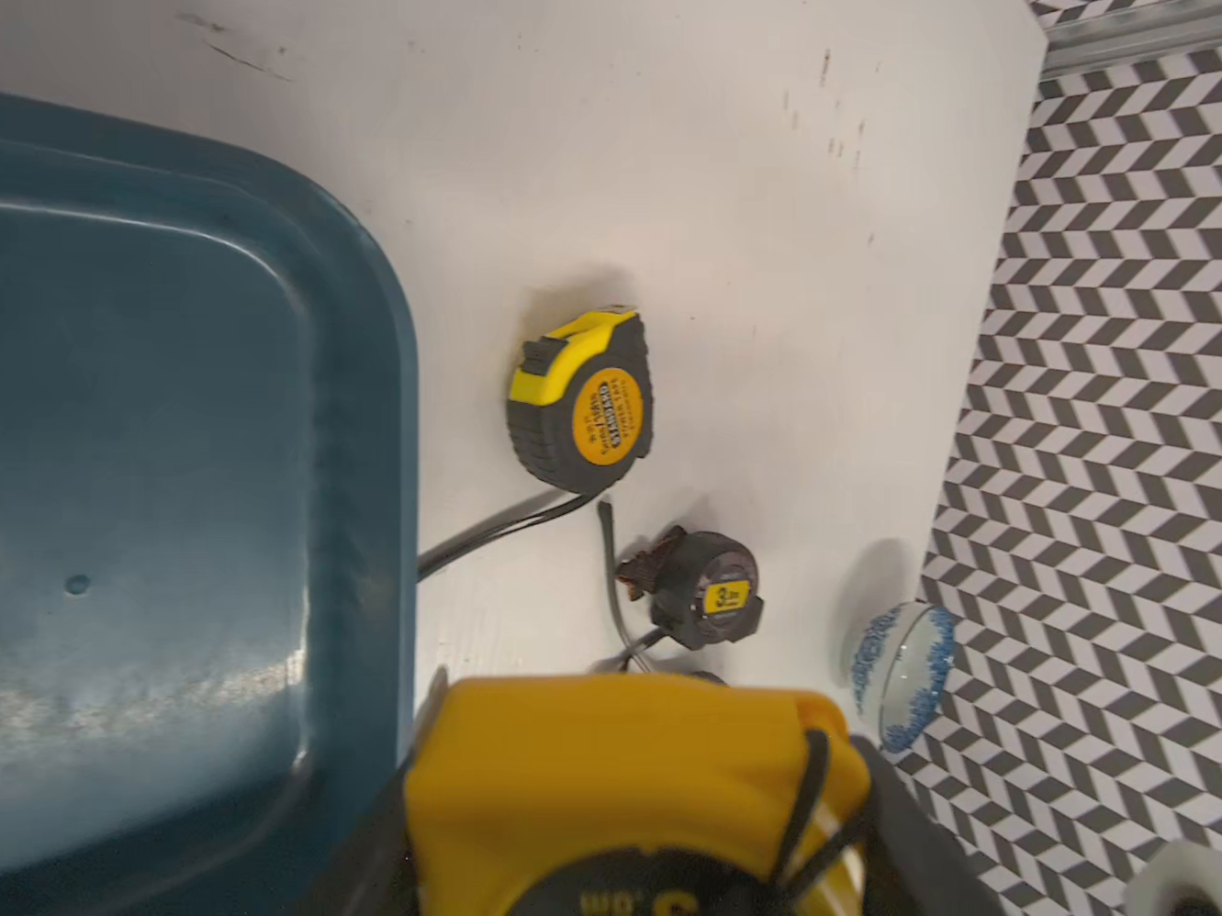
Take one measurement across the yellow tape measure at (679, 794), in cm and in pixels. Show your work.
True size ~ 5.6 cm
Opposite edges: (404, 794), (874, 794)
Size in the image = 874 - 404 = 470 px
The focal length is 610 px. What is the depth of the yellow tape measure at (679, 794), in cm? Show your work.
Distance = focal length * true size / size in the image = 610 * 5.6 / 470 = 7.3 cm
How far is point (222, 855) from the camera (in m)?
0.230
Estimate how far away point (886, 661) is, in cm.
50.7
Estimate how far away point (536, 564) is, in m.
0.324
